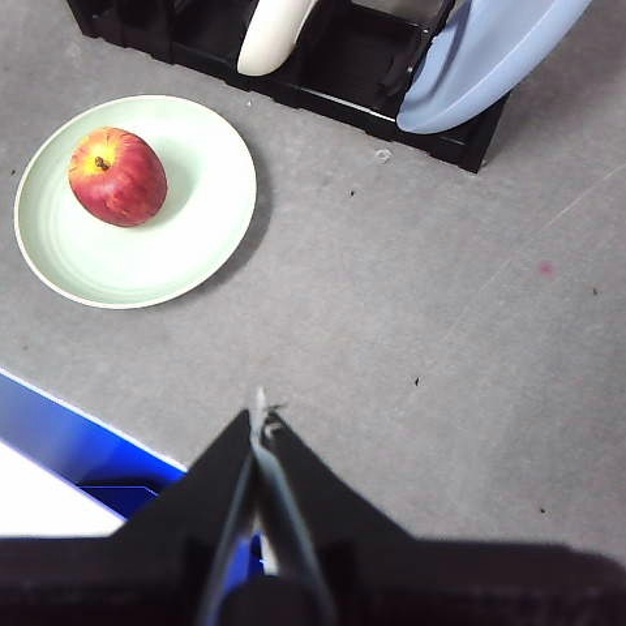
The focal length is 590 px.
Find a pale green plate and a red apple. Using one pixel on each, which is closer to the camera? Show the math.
Pale green plate: pixel (183, 222), depth ≈ 49.1 cm
Red apple: pixel (118, 175), depth ≈ 43.4 cm
Depths: 43.4 < 49.1
Closer: red apple
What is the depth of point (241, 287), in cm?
46.8
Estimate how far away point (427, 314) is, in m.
0.444
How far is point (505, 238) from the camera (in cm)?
46.0
